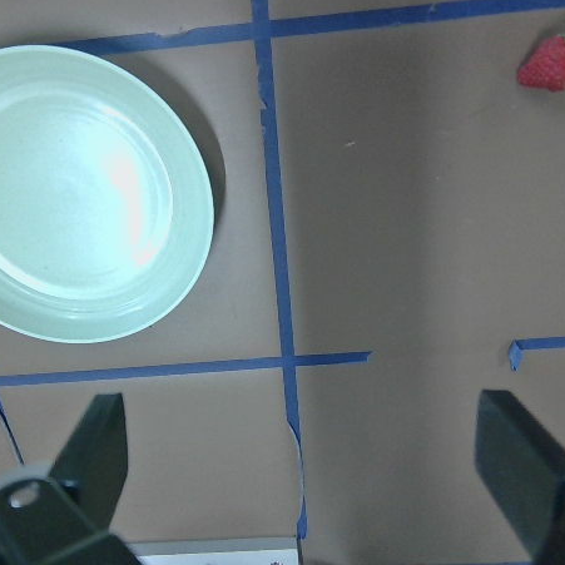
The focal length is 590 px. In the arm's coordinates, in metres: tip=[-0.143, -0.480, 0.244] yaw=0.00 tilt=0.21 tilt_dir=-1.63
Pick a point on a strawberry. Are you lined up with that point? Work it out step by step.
Strawberry: pixel (555, 64)
Spot straight below the gripper: (287, 171)
Error right in the image ≈ 0.149 m
Error up in the image ≈ 0.067 m
Image right, in the arm's axes = (cos(yaw), sin(yaw)) = (cos(0.00), sin(0.00)) = (1.000, 0.000)
Image up, in the arm's axes = (-sin(yaw), cos(yaw)) = (0.000, 1.000)
Move = error right × image right + error up × image up = 0.149 × (1.000, 0.000) + 0.067 × (0.000, 1.000) = (0.149, 0.067) m
New position = tip + move = (-0.143, -0.480) + (0.149, 0.067) = (0.006, -0.413) m
Length of the move = √(0.149² + 0.067²) = 0.163 m
Lined up (within 0.02 m)? 0.163 ≥ 0.02, so no
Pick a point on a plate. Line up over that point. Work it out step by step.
Plate: pixel (57, 192)
Spot straight below the gripper: (287, 171)
Error right in the image ≈ -0.151 m
Error up in the image ≈ -0.010 m
Image right, in the arm's axes = (cos(yaw), sin(yaw)) = (cos(0.00), sin(0.00)) = (1.000, 0.000)
Image up, in the arm's axes = (-sin(yaw), cos(yaw)) = (0.000, 1.000)
Move = error right × image right + error up × image up = -0.151 × (1.000, 0.000) + (-0.010) × (0.000, 1.000) = (-0.151, -0.010) m
New position = tip + move = (-0.143, -0.480) + (-0.151, -0.010) = (-0.294, -0.490) m
Length of the move = √((-0.151)² + (-0.010)²) = 0.151 m
Lined up already (within 0.02 m)? 0.151 ≥ 0.02, so no
